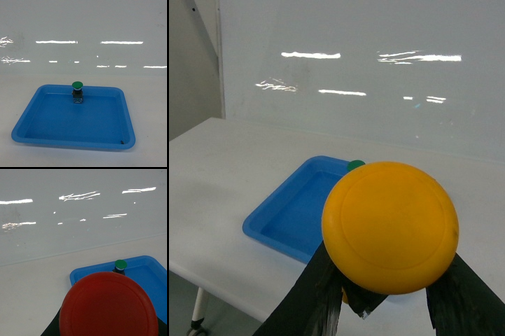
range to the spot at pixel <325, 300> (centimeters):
6.8
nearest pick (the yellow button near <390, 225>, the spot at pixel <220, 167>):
yellow button near <390, 225>
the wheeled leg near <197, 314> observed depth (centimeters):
108.8
